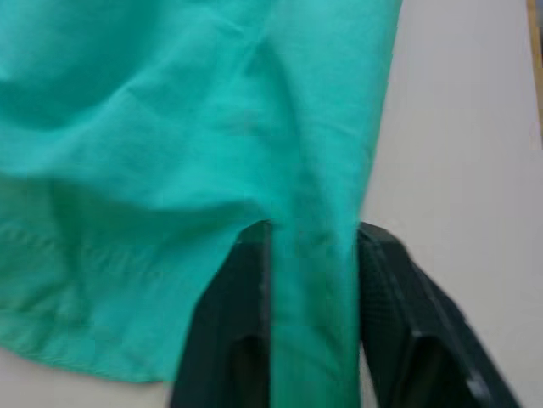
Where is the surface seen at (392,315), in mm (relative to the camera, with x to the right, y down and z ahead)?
(23, 21, 63)

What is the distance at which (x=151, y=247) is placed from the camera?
98 mm

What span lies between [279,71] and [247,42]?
2.2 cm

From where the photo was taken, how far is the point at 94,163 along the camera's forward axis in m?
0.087

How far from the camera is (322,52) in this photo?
4.06 inches

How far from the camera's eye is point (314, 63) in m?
0.102

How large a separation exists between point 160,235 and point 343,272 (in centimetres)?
5.4

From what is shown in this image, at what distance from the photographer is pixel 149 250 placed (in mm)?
98

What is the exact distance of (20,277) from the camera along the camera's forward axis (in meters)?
0.094

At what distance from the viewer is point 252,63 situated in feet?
0.376

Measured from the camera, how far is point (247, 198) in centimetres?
9.9

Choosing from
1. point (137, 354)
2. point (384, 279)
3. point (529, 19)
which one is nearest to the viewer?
point (384, 279)

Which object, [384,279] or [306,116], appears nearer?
[384,279]

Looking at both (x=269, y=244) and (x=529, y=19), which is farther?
(x=529, y=19)

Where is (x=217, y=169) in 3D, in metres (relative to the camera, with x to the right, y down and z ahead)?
(-0.016, -0.010, 0.103)

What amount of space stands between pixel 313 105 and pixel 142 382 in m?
0.093

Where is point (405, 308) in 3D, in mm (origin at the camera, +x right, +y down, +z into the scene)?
(25, 19, 62)

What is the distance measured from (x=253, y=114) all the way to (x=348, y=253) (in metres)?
0.056

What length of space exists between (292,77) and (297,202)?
3.9 cm

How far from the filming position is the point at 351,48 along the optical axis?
4.13 inches

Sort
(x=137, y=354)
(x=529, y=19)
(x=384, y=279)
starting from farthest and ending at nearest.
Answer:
(x=529, y=19) > (x=137, y=354) > (x=384, y=279)

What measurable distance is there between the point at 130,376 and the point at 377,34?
0.131 meters

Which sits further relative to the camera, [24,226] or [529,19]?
[529,19]
